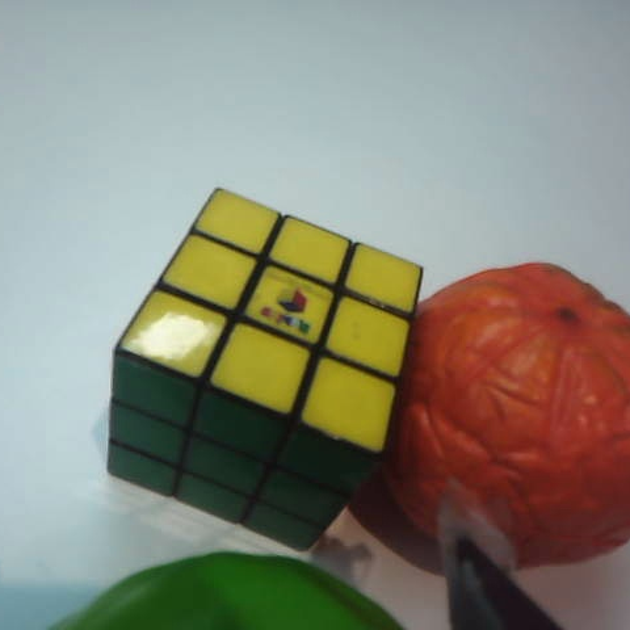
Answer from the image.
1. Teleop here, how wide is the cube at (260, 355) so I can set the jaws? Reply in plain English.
I'd say 5.4 cm.
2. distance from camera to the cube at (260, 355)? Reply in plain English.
Depth: 12.0 cm.
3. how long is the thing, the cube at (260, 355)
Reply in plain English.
Estimated 7.8 cm.
